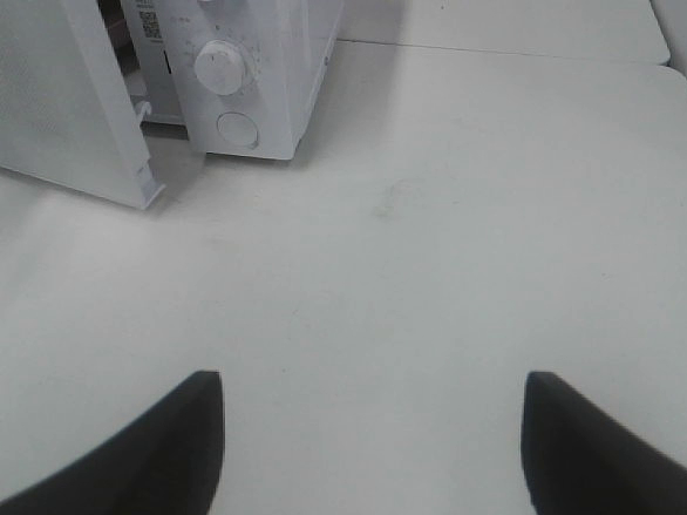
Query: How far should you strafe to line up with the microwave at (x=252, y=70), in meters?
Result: With respect to the gripper tips, the lateral displacement of the microwave at (x=252, y=70) is 0.088 m left.
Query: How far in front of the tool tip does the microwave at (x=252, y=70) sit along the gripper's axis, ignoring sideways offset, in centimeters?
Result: The fingertips would draw even with the microwave at (x=252, y=70) after a forward move of 38.2 cm.
